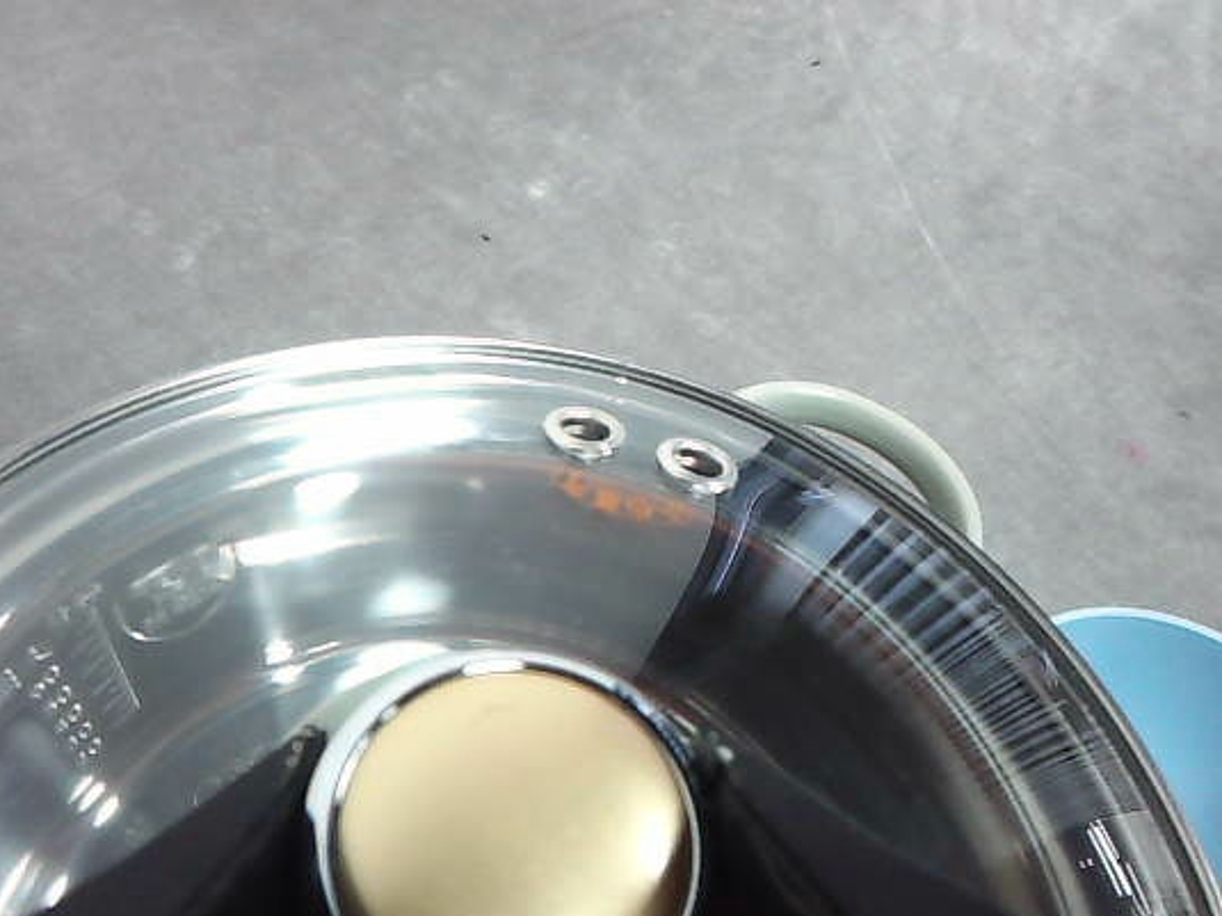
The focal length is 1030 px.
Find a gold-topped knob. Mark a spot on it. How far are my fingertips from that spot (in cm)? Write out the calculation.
Where the fingertips would meet: at (507, 759), depth ~ 13.3 cm
Gold-topped knob: at (515, 816), depth ~ 10.1 cm
Forward = object depth - fingertip depth = 10.1 - 13.3 = -3.2 cm
Right of the fingertips ~ 0.1 cm
Down from the fingertips ~ -0.1 cm
Total distance = sqrt(forward**2 + right**2 + down**2) = sqrt((-3.2)**2 + 0.1**2 + (-0.1)**2) = 3.2 cm
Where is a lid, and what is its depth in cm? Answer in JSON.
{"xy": [382, 572], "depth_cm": 20.5}
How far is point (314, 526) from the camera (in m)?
0.202
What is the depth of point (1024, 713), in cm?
18.2
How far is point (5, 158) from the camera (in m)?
0.434
